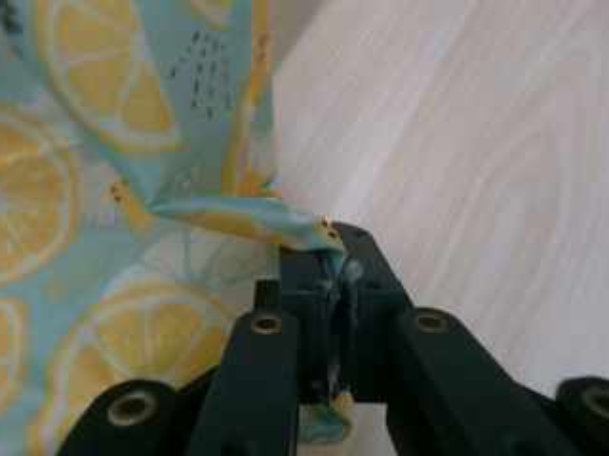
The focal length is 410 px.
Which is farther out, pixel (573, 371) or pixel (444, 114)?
Pixel (444, 114) is farther.
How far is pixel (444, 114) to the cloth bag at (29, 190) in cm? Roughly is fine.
16 centimetres
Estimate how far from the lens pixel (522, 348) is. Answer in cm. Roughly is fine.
About 13 centimetres.
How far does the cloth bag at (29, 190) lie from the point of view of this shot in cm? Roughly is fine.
The cloth bag at (29, 190) sits about 15 centimetres away.
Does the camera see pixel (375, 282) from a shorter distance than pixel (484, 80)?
yes
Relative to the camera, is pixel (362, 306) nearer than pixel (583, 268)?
yes
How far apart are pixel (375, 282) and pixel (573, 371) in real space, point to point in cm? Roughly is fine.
I'd say 9 centimetres.
